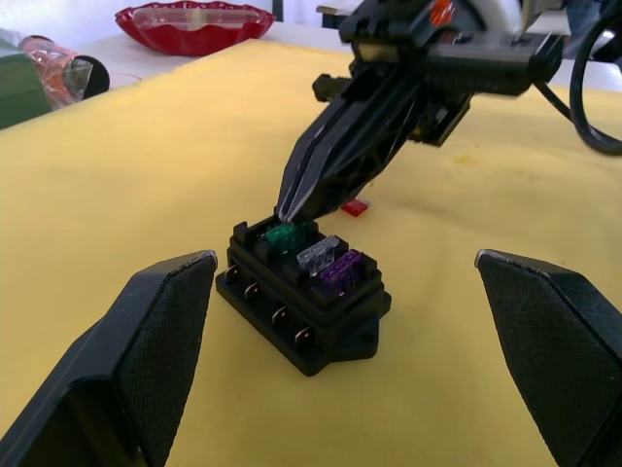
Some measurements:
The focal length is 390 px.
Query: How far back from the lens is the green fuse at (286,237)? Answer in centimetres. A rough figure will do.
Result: 16
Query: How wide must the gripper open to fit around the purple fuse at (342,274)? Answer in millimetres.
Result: 12
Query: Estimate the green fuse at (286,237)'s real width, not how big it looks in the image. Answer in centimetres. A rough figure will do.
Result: 1
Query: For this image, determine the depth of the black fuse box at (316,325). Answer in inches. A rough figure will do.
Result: 6
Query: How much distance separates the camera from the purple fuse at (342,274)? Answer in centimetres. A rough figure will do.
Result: 14
